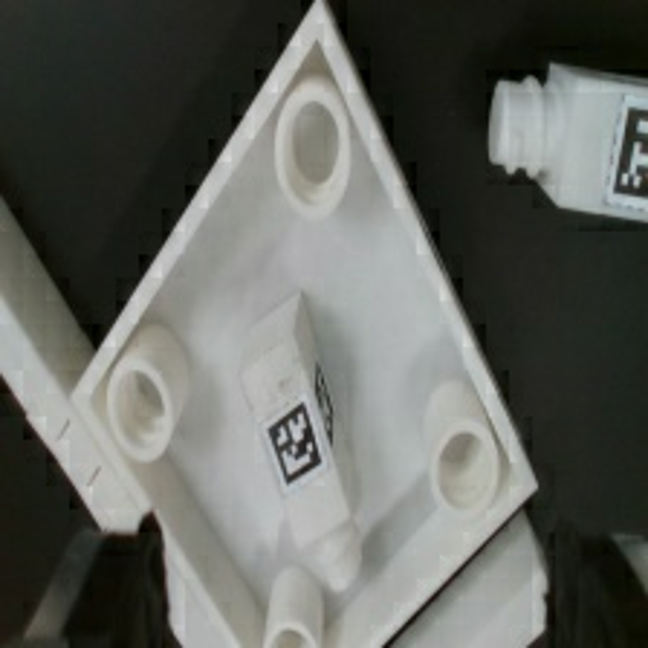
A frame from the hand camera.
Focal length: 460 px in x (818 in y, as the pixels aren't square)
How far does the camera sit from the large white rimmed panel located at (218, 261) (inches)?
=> About 9.1 inches.
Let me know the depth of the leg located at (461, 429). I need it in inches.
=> About 8.6 inches.
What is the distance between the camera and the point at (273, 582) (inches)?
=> About 10.8 inches.
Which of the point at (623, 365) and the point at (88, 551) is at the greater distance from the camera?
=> The point at (623, 365).
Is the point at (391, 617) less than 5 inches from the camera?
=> No.
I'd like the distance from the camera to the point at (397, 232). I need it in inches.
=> About 8.9 inches.
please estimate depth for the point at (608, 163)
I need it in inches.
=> About 7.6 inches.
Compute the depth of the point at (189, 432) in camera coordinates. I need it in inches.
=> About 10.0 inches.
